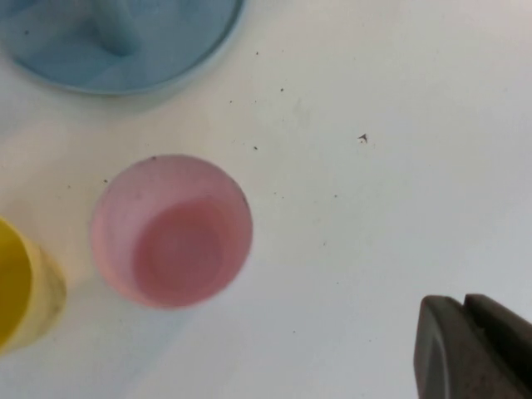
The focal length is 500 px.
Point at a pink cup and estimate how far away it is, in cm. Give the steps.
Position in the image: (172, 228)
Endpoints: (91, 231), (251, 231)
Size in the image = 251 - 91 = 160 px
True size ~ 10.3 cm
Depth = focal length * true size / size in the image = 500 * 10.3 / 160 = 32.2 cm
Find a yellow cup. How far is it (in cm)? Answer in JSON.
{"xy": [32, 309], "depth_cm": 24.4}
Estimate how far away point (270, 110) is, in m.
0.368
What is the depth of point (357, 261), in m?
0.338
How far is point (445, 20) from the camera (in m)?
0.397
